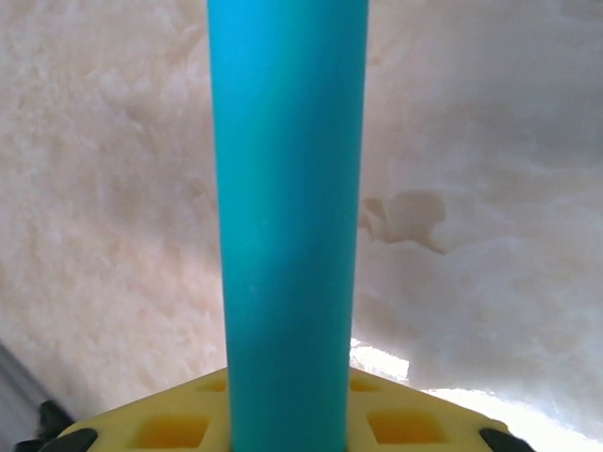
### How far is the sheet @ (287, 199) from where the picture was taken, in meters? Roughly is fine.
Close to 0.04 m.

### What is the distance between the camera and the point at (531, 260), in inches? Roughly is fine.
Its depth is about 7 in.

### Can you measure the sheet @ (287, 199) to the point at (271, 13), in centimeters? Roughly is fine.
I'd say 2 cm.

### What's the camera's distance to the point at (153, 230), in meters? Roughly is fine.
It's 0.32 m away.

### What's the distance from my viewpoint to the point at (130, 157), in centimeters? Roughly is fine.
I'd estimate 33 cm.

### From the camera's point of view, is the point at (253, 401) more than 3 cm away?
yes

